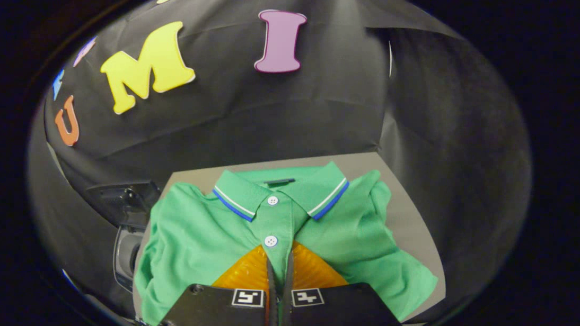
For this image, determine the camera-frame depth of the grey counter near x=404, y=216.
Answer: About 165 mm.
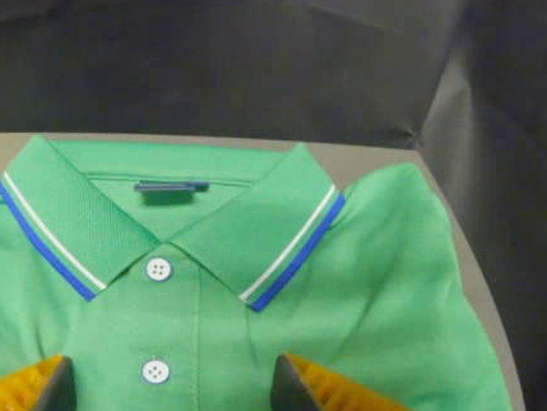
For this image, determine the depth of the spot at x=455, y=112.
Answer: About 511 mm.
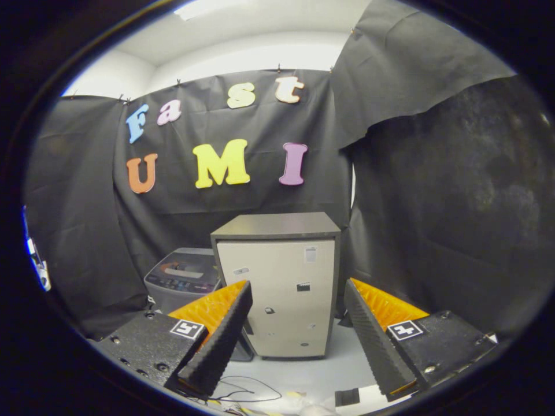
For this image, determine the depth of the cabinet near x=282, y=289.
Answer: About 444 mm.
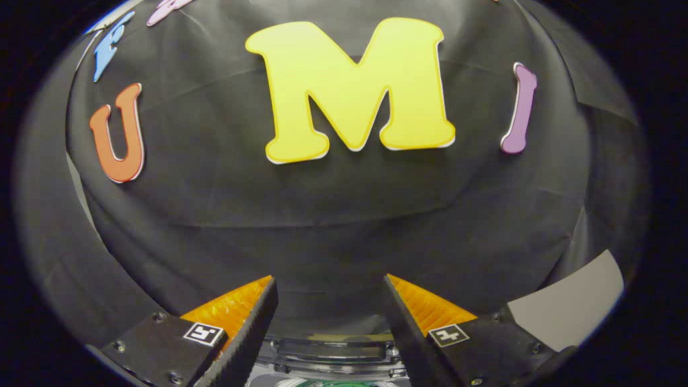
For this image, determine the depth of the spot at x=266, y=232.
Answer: About 466 mm.
